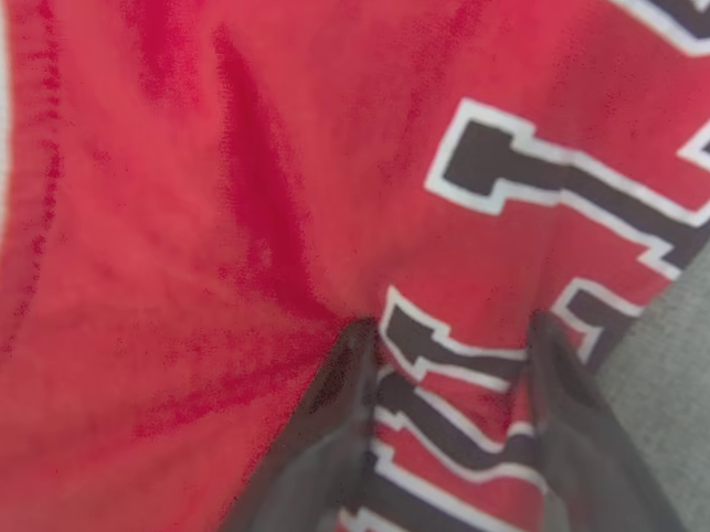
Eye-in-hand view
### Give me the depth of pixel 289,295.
9.7 cm

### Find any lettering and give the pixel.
569,189

